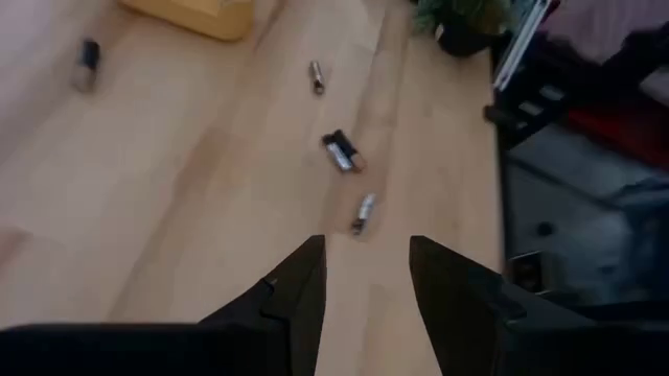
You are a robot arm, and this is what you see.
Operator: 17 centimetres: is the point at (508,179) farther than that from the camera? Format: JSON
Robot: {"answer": true}
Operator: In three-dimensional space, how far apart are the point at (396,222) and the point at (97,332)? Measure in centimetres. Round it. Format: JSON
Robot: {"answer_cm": 32}
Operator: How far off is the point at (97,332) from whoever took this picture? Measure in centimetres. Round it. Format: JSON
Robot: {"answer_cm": 3}
